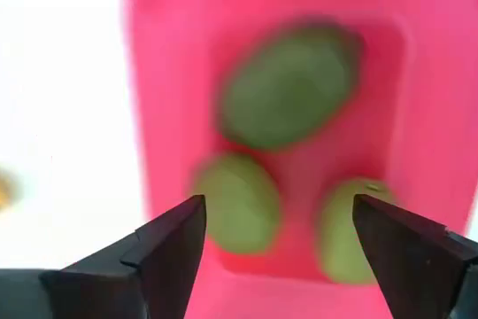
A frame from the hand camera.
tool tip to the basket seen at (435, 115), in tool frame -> Move 0.090 metres to the right, 0.026 metres up and 0.059 metres forward.
